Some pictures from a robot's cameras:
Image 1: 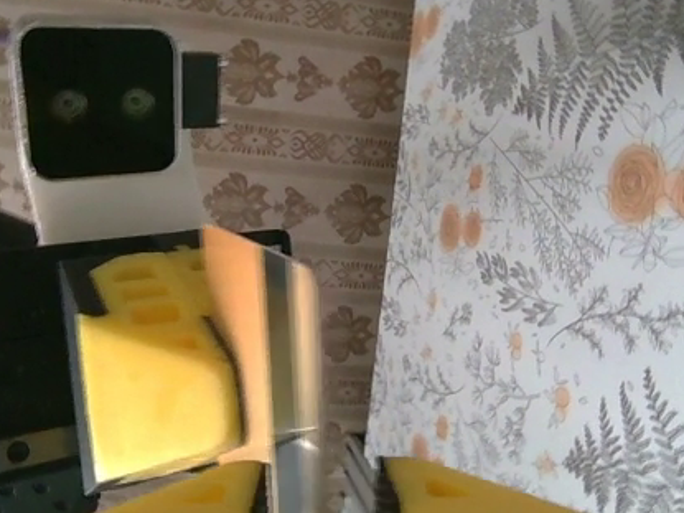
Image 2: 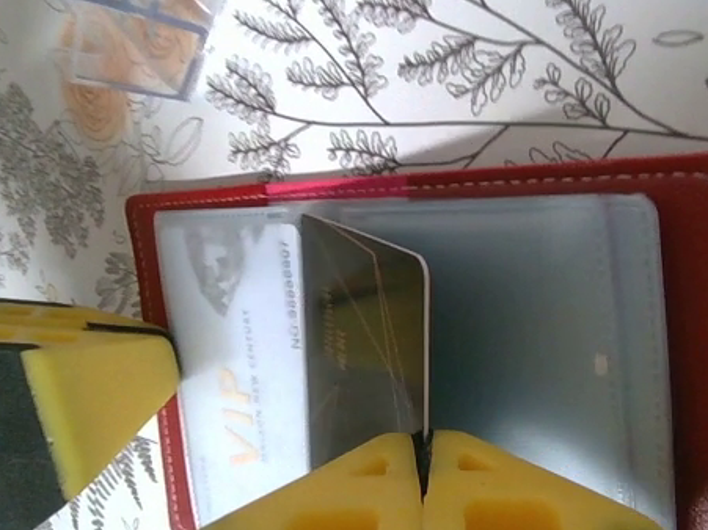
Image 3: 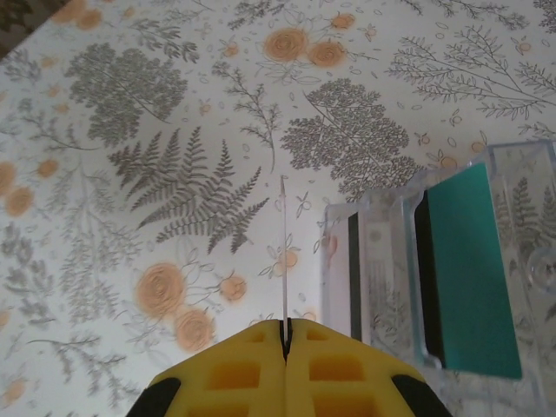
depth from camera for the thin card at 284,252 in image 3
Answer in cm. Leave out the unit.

24.3

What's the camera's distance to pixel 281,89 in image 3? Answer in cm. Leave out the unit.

29.3

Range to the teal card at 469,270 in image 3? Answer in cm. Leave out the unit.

14.1

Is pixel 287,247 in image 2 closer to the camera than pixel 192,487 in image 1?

no

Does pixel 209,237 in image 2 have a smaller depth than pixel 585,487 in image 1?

yes

